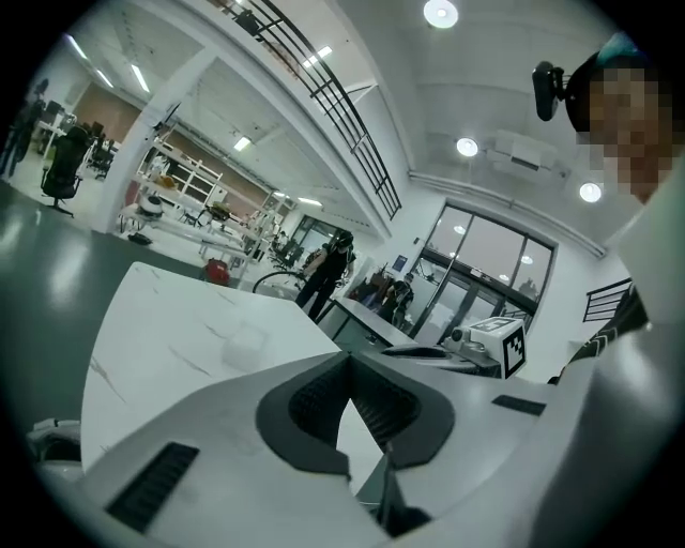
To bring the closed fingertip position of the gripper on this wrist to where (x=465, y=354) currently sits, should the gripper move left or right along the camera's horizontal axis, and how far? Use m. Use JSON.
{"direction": "right", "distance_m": 0.144}

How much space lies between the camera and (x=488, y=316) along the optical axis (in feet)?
10.350

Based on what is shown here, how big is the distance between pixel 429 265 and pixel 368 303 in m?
2.032

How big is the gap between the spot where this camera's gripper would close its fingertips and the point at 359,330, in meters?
3.528

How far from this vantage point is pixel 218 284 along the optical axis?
4.202 ft

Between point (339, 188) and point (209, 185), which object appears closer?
point (339, 188)

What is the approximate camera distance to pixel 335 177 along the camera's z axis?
108.47 inches

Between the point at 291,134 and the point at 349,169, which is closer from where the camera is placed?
the point at 291,134

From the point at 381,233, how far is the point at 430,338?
3154mm

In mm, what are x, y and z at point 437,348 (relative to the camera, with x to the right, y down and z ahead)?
(128, 106, 198)

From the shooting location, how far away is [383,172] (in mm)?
3689

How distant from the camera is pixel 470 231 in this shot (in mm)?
3917

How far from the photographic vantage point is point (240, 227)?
6.737ft

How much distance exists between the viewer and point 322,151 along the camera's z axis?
2235 mm

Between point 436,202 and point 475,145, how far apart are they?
2.024m

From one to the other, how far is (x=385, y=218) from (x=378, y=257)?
1158 mm

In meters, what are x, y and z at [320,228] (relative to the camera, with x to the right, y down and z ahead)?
(-0.968, -1.727, 6.099)

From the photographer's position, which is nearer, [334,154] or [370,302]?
[334,154]

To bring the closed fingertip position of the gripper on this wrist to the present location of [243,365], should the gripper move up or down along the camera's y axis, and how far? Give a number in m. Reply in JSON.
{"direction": "down", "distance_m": 0.143}

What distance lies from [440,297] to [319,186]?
4.334 metres

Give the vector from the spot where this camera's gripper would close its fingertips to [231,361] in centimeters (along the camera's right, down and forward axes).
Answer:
(-24.7, 13.2, 16.5)

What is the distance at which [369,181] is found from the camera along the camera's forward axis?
3494 mm

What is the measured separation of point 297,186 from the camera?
4402 millimetres

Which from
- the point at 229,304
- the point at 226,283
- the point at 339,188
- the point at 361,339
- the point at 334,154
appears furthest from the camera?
the point at 339,188

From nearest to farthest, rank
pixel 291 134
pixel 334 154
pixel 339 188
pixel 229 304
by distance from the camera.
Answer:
pixel 229 304
pixel 291 134
pixel 334 154
pixel 339 188

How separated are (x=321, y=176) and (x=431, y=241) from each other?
349.1 cm

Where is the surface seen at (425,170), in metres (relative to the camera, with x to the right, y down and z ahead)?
(2.571, -3.311, 4.420)
